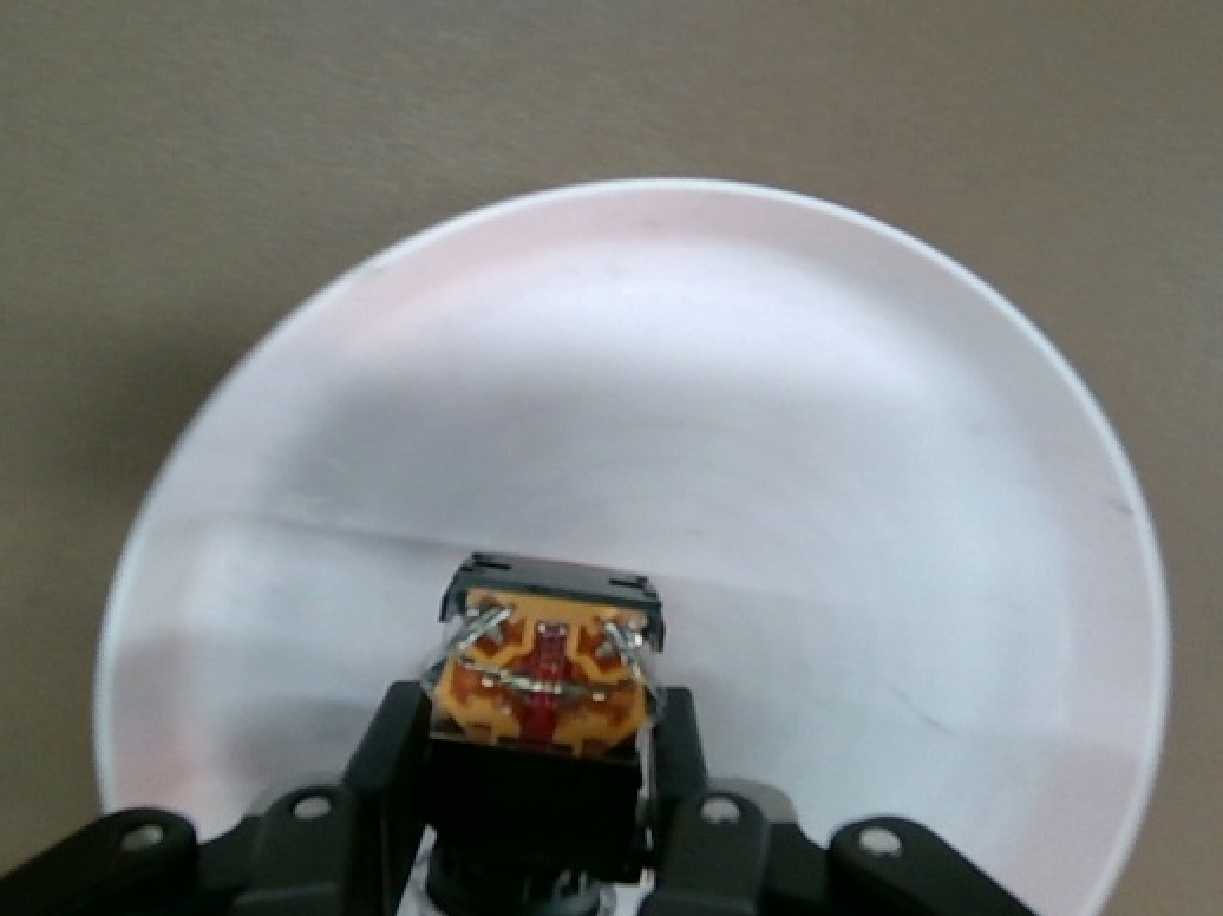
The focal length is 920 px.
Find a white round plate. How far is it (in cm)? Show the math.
Position in the image: (733, 393)
Edge pixels: (164, 473), (1163, 590)
Size in pixels = √((1163 - 164)² + (590 - 473)²) = 1006 px
Real size ≈ 17.2 cm
Distance from the camera = focal length × real size / size in pixels = 920 × 17.2 / 1006 = 15.7 cm
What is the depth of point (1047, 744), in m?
0.177
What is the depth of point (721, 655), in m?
0.172
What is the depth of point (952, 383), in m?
0.162
